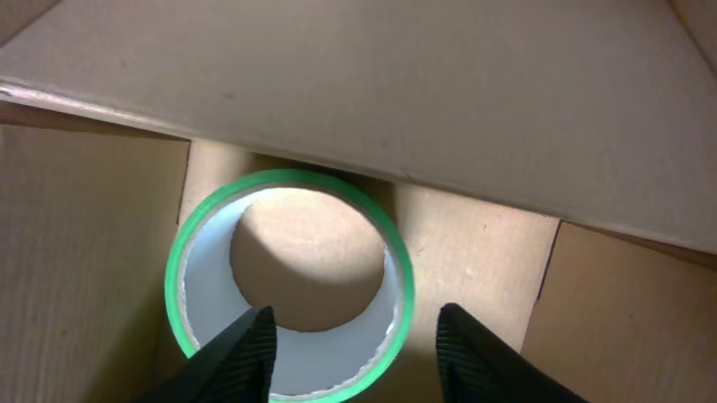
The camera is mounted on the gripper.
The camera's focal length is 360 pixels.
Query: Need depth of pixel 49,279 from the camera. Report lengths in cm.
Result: 10.1 centimetres.
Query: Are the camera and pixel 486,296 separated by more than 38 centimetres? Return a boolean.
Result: False
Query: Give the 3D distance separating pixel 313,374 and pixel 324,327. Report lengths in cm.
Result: 3.7 centimetres.
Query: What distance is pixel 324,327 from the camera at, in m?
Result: 0.185 metres.
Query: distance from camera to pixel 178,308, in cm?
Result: 12.8 centimetres.
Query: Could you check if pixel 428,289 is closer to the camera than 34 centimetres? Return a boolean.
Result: True
